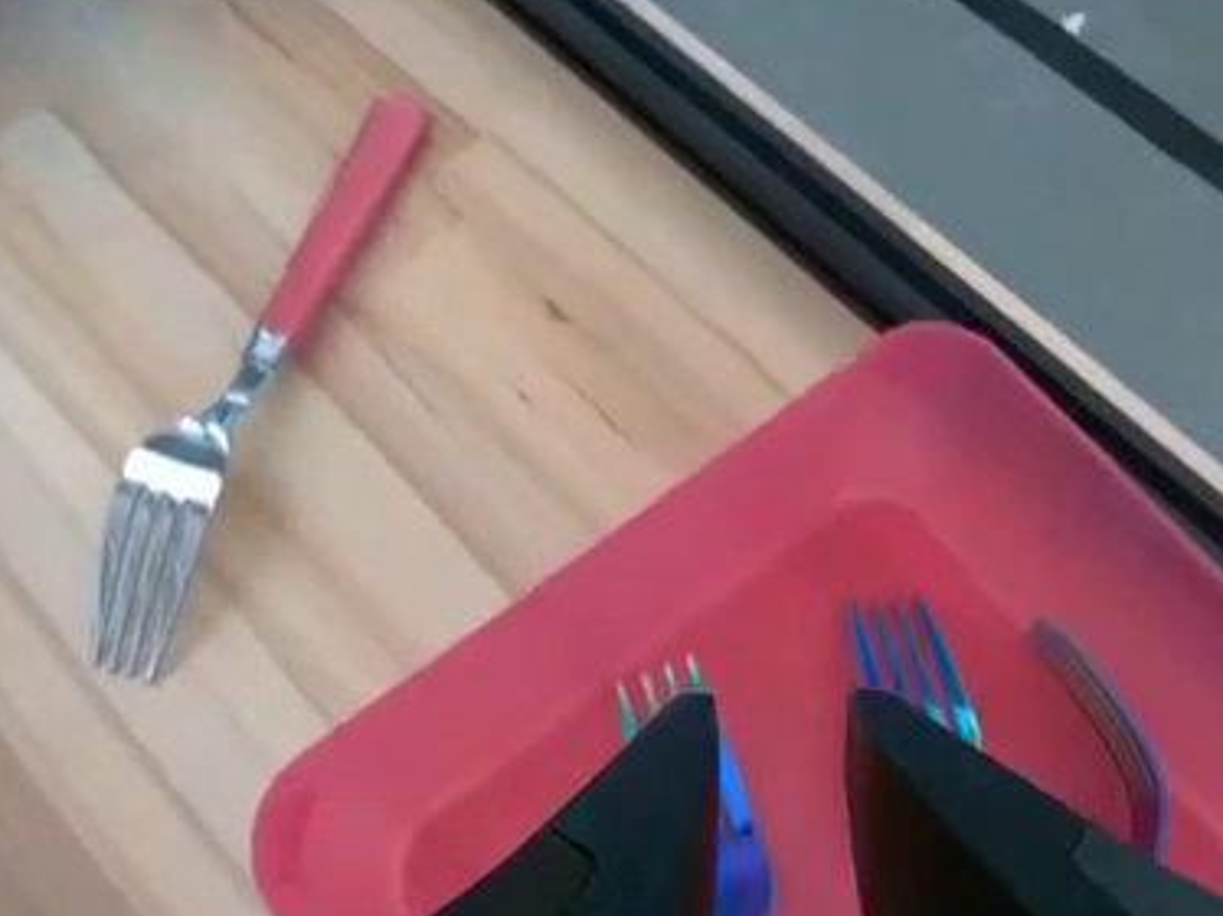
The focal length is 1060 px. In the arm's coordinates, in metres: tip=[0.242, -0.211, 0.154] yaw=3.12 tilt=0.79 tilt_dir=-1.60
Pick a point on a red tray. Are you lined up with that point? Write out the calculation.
Red tray: pixel (443, 776)
Going straight down, the gripper lands at: (730, 900)
Error right in the picture ≈ -0.070 m
Error up in the picture ≈ 0.029 m
Picture right, in the arm's axes = (cos(yaw), sin(yaw)) = (cos(3.12), sin(3.12)) = (-1.000, 0.022)
Picture up, in the arm's axes = (-sin(yaw), cos(yaw)) = (-0.022, -1.000)
Move = error right × picture right + error up × picture up = -0.070 × (-1.000, 0.022) + 0.029 × (-0.022, -1.000) = (0.069, -0.031) m
Goal = tip + move = (0.242, -0.211) + (0.069, -0.031) = (0.311, -0.242) m
Length of the move = √(0.069² + (-0.031)²) = 0.076 m
Lined up (within 0.02 m)? 0.076 ≥ 0.02, so no
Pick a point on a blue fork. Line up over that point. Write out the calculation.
Blue fork: pixel (740, 907)
Going straight down, the gripper lands at: (730, 900)
Error right in the picture ≈ 0.003 m
Error up in the picture ≈ -0.002 m
Picture right, in the arm's axes = (cos(yaw), sin(yaw)) = (cos(3.12), sin(3.12)) = (-1.000, 0.022)
Picture up, in the arm's axes = (-sin(yaw), cos(yaw)) = (-0.022, -1.000)
Move = error right × picture right + error up × picture up = 0.003 × (-1.000, 0.022) + (-0.002) × (-0.022, -1.000) = (-0.003, 0.002) m
Goal = tip + move = (0.242, -0.211) + (-0.003, 0.002) = (0.239, -0.209) m
Length of the move = √((-0.003)² + 0.002²) = 0.004 m
Lined up before moving (within 0.02 m)? 0.004 < 0.02, so yes
